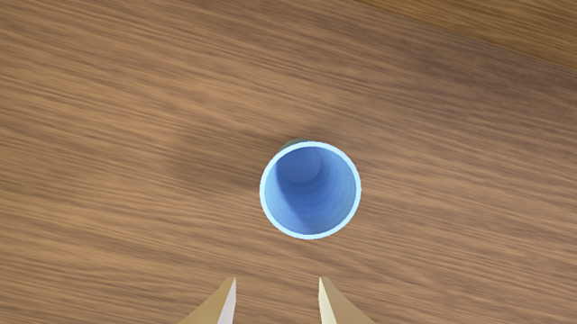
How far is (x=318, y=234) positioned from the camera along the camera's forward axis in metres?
0.21

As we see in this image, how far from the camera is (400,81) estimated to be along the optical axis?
29.8 cm

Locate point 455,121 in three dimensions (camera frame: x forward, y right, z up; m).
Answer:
(0.308, 0.171, 0.042)

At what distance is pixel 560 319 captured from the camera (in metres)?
0.36

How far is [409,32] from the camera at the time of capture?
28.9 cm

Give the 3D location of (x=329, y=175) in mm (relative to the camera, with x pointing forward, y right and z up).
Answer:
(275, 38, -12)

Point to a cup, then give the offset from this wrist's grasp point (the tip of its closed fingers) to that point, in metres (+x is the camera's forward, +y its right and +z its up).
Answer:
[309,189], offset (0.171, 0.025, 0.024)

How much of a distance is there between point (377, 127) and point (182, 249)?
245 mm

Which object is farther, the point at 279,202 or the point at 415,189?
the point at 415,189

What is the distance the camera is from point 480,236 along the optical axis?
33.4 centimetres

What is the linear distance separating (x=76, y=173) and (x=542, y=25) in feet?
1.42

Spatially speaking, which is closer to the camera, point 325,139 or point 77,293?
point 325,139

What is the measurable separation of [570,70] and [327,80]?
244 mm

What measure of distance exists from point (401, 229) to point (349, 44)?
0.667 ft

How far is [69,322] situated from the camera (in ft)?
1.12

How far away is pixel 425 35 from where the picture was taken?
0.29 metres

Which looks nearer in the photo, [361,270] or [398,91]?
[398,91]

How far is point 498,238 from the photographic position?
1.100 feet
